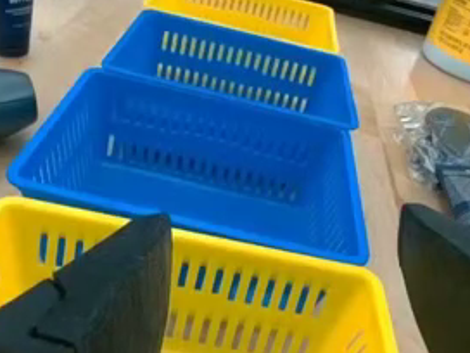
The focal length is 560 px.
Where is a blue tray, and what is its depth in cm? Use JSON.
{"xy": [147, 146], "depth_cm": 32.7}
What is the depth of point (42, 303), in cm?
6.7
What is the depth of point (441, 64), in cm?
59.5
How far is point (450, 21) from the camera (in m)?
0.582
